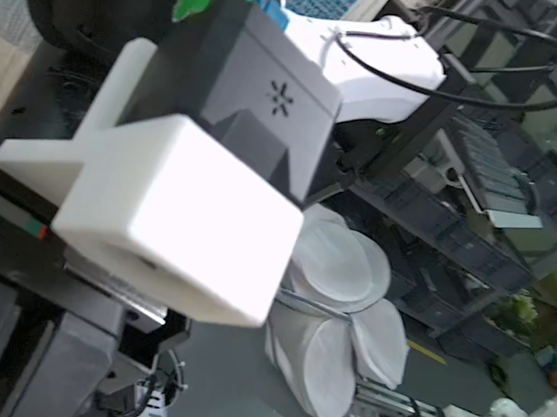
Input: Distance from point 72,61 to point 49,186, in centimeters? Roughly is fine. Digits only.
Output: 9
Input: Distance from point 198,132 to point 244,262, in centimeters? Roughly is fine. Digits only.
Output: 2
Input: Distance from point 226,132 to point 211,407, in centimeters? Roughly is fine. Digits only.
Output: 61
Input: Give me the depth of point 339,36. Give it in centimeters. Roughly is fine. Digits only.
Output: 34
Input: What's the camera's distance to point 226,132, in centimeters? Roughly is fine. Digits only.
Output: 9
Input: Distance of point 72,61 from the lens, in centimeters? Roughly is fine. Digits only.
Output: 19
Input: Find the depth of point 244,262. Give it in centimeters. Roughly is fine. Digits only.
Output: 9
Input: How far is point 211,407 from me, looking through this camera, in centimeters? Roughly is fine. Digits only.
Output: 65
